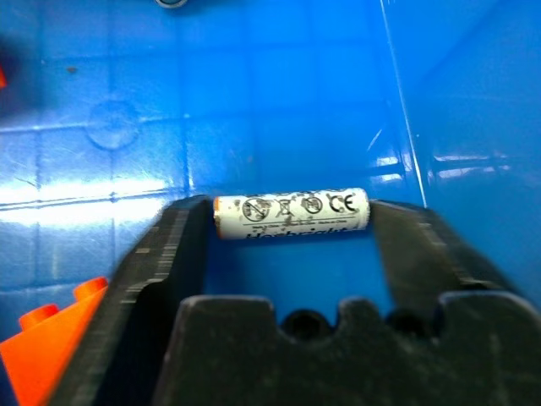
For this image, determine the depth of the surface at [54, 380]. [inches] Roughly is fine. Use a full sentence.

From where the picture was taken, the surface at [54, 380] is about 3 inches away.

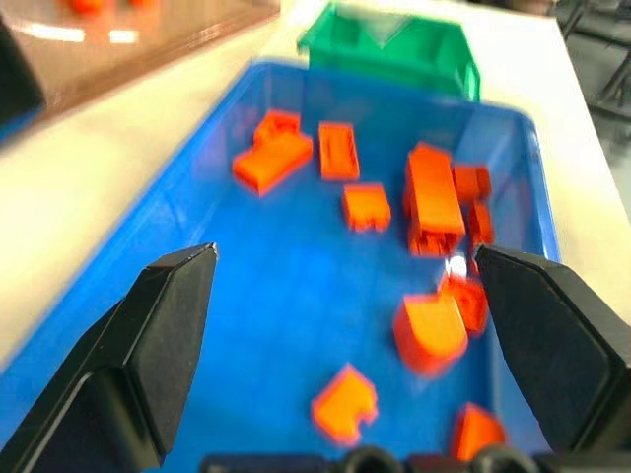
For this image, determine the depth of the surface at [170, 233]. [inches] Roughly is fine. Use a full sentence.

From where the picture was taken, the surface at [170, 233] is about 9 inches away.

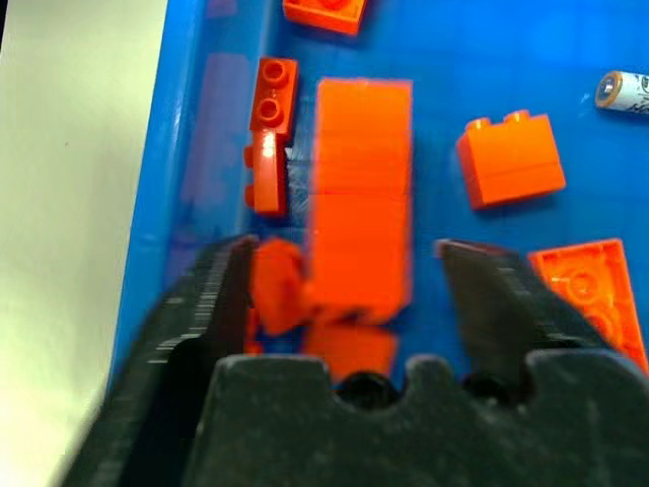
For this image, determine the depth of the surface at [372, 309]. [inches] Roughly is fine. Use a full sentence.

From where the picture was taken, the surface at [372, 309] is about 5 inches away.

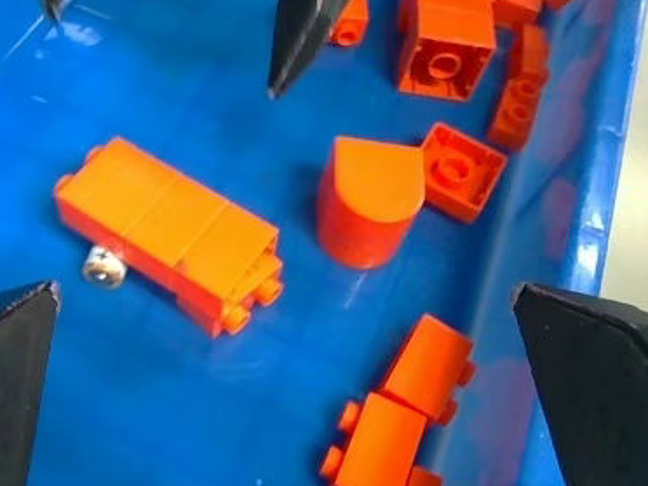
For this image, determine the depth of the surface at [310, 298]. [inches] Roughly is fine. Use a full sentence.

From where the picture was taken, the surface at [310, 298] is about 9 inches away.

